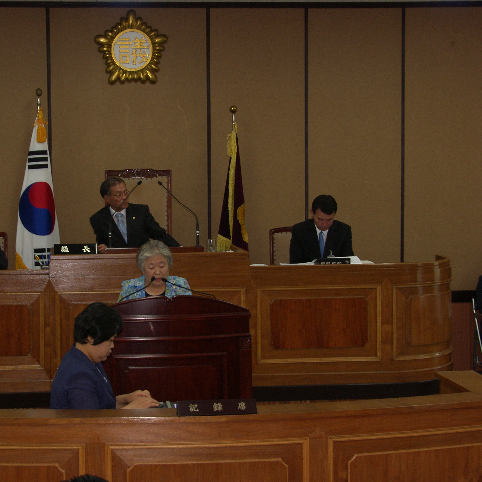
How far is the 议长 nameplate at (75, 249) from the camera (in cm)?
812.0
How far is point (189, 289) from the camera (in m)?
6.850
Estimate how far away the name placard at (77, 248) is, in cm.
812.0
